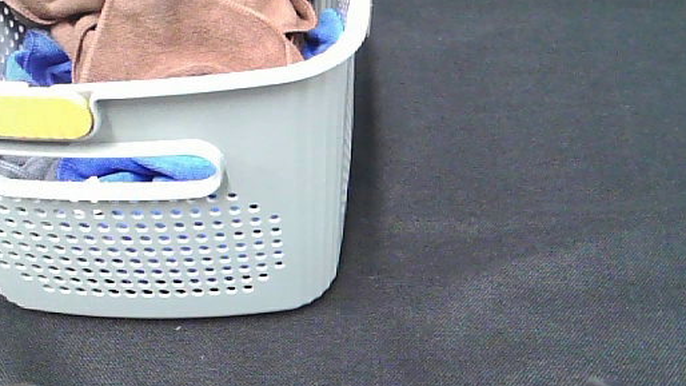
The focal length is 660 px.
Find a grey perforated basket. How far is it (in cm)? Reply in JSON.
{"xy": [155, 246], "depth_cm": 36.4}
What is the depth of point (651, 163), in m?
0.513
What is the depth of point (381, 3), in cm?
67.6
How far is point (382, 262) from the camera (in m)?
0.458
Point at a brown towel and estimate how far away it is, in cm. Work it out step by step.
Location: (155, 19)
Opposite edges: (27, 24), (315, 24)
Span in pixels = 315 - 27 = 288 px
Actual span: about 21.2 cm
Distance from the camera = focal length * actual span / span in pixels = 660 * 21.2 / 288 = 48.6 cm
